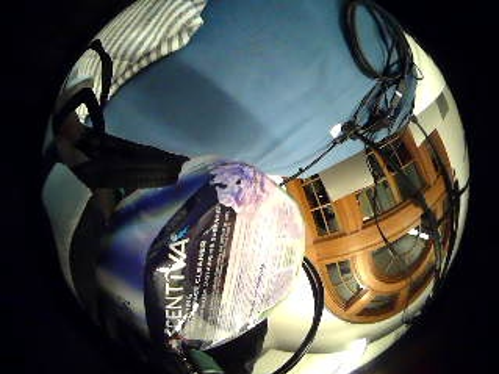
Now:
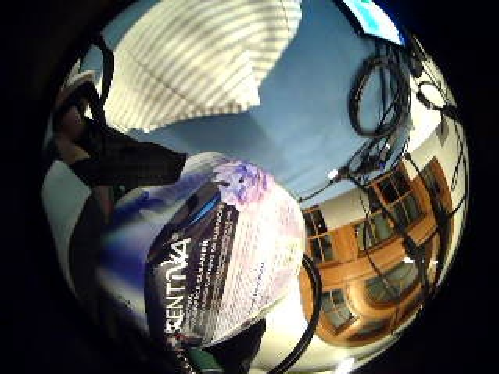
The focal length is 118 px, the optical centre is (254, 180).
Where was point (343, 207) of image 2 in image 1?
[345, 175]
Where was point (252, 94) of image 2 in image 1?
[190, 21]
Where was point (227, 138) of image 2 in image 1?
[175, 89]
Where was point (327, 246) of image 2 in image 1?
[331, 216]
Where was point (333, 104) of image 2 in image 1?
[320, 26]
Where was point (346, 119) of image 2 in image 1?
[344, 49]
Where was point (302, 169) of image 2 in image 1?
[295, 124]
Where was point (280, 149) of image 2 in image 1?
[256, 92]
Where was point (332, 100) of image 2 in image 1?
[317, 21]
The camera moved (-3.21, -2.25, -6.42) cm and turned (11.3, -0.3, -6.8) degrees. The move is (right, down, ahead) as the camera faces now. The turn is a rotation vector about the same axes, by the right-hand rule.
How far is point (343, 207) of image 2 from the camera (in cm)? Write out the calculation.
Match in image 1: (345, 175)
Lens distortion: too large to triangulate
Depth by eye ≈ 87.7 cm
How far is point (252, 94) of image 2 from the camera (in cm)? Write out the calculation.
Match in image 1: (190, 21)
Lens distortion: too large to triangulate
Depth by eye ≈ 11.3 cm
